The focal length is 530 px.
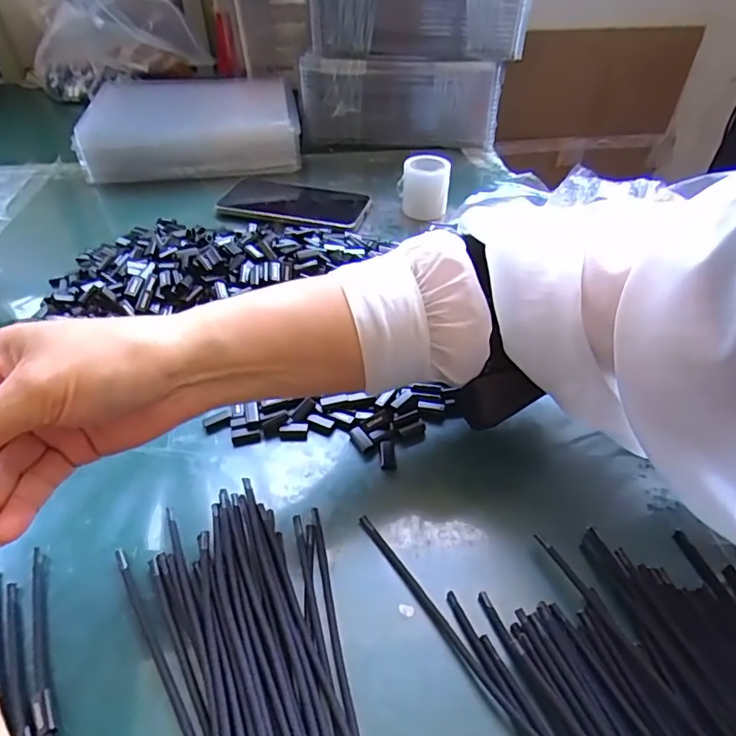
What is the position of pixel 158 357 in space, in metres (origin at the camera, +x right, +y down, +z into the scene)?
(-0.092, -0.005, 0.233)

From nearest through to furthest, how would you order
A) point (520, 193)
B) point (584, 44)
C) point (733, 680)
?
point (733, 680), point (520, 193), point (584, 44)

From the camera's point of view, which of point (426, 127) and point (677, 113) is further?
point (677, 113)

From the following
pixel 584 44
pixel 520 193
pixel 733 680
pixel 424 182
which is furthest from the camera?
pixel 584 44

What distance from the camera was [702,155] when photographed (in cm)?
121.8

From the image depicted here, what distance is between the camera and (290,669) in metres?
0.253

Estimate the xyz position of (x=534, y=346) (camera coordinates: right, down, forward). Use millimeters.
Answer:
(91, -12, 292)

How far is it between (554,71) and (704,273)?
117.3 cm

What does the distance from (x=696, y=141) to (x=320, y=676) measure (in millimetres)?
1380

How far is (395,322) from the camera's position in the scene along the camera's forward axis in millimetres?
290

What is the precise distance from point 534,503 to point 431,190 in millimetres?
353

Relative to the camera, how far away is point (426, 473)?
352 mm

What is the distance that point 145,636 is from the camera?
0.276m

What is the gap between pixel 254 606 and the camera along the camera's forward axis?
0.897 feet

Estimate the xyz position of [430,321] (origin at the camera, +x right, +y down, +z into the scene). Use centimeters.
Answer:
(3.5, -2.6, 29.6)

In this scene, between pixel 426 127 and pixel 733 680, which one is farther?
pixel 426 127

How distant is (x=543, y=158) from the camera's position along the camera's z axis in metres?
1.235

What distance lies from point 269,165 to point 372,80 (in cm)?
16.7

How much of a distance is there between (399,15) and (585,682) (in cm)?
74.8

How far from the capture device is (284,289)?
0.923 ft

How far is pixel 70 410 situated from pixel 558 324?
23.4 centimetres

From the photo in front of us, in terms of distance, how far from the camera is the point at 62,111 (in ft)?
2.901

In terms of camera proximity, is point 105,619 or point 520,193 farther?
point 520,193
